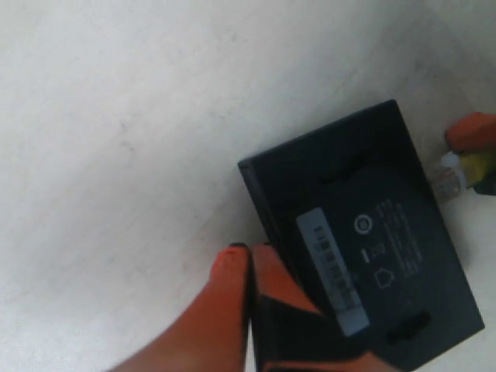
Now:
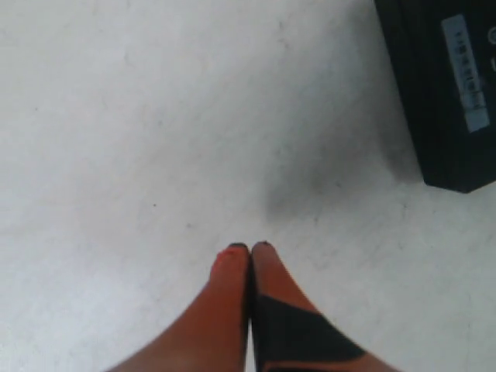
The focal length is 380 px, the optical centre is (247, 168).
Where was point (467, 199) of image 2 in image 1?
hidden
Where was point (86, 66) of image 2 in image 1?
out of view
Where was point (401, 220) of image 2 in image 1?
hidden
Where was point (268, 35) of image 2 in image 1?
[107, 138]
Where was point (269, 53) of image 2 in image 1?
[110, 160]
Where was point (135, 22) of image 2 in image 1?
out of view
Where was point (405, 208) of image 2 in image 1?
hidden
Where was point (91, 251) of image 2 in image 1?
out of view
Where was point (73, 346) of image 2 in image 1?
out of view
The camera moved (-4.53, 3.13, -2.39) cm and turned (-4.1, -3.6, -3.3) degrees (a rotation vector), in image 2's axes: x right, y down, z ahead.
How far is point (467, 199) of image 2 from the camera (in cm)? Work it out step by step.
Match in image 1: hidden, so can't triangulate
Depth ~ 16.5 cm
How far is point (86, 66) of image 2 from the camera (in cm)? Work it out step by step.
Match in image 1: out of view, so can't triangulate
Depth ~ 14.3 cm
